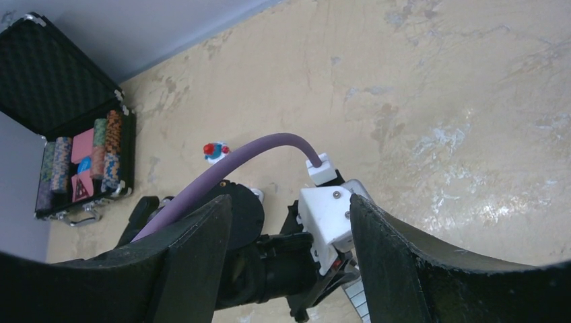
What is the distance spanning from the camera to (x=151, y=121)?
2.129 feet

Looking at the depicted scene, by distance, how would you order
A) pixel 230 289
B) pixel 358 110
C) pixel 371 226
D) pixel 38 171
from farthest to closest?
1. pixel 38 171
2. pixel 358 110
3. pixel 230 289
4. pixel 371 226

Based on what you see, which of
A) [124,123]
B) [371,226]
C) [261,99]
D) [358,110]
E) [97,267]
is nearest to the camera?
[97,267]

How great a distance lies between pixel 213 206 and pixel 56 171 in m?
0.769

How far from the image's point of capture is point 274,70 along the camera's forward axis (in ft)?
1.756

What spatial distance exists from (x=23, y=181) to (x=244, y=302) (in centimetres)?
79.8

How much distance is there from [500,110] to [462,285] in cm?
40.5

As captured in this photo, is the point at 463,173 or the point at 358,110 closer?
the point at 463,173

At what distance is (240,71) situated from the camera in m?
0.570

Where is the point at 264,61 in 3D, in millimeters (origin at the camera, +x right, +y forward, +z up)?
(-51, 552, 197)

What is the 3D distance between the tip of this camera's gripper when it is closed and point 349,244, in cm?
8.7

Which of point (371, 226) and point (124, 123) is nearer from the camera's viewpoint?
point (371, 226)

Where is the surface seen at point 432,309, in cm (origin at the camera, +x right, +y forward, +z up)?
(3.0, 6.2, -3.1)

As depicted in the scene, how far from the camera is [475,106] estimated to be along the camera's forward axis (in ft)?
1.246

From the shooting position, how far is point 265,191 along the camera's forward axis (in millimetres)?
482

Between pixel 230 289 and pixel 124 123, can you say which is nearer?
pixel 230 289

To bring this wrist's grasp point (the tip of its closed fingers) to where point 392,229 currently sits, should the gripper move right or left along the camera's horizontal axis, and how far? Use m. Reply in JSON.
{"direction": "right", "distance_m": 0.034}

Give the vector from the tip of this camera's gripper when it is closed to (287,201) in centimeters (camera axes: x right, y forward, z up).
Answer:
(-0.3, 31.3, -3.0)

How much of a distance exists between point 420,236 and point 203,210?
8.0 cm

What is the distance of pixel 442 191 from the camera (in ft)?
1.220

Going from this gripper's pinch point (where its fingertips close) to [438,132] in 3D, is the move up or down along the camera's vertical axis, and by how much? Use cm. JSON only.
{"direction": "up", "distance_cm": 7.1}

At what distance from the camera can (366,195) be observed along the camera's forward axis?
0.228 meters

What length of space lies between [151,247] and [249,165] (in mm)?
431

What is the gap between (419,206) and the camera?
37.9 cm

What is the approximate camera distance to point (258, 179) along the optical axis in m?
0.493

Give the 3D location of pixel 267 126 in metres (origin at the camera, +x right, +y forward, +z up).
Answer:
(-0.041, 0.512, 0.069)

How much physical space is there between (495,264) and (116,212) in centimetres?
70.9
